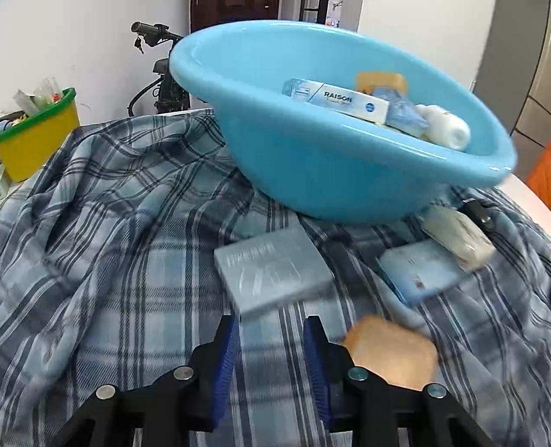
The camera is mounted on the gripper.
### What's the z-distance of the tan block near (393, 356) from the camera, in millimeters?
125 millimeters

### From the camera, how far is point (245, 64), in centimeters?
25.2 centimeters

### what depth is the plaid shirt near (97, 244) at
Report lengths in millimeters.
179 millimeters

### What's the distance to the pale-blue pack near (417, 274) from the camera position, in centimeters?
16.1 centimeters

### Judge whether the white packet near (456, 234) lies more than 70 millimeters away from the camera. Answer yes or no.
Yes

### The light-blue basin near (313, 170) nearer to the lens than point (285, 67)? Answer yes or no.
Yes

